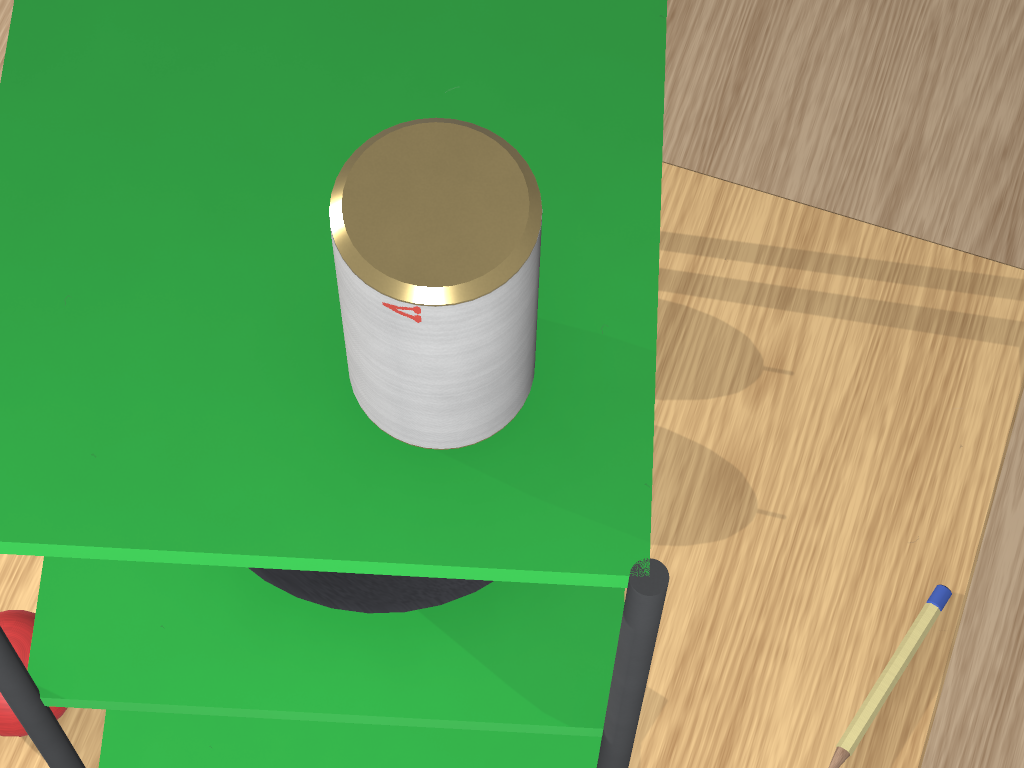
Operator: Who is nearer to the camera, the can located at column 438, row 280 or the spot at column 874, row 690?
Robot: can located at column 438, row 280
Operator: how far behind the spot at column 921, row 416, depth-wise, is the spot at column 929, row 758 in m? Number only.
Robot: 0.74
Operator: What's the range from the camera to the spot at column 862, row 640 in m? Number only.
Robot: 1.39
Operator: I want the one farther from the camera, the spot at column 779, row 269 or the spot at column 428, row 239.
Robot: spot at column 779, row 269
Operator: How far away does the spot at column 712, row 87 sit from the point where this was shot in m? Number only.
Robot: 2.50
